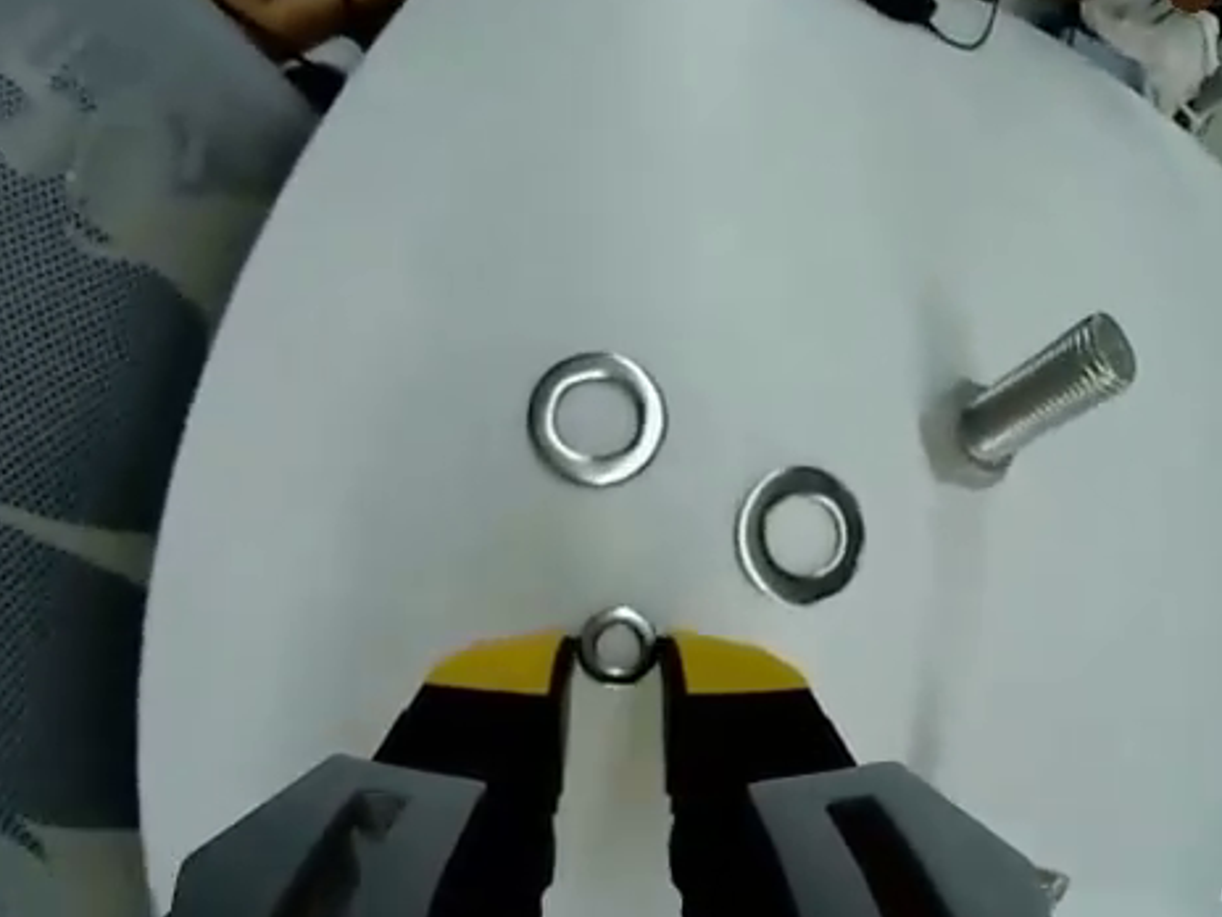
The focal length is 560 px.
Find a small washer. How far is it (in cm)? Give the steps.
Position in the image: (599, 367)
Endpoints: (528, 420), (664, 420)
Apparent size = 664 - 528 = 136 px
Real size ≈ 3.5 cm
Distance from the camera = focal length × real size / apparent size = 560 × 3.5 / 136 = 14.4 cm
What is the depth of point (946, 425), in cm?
14.8
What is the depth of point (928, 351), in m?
0.157
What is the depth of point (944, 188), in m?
0.189
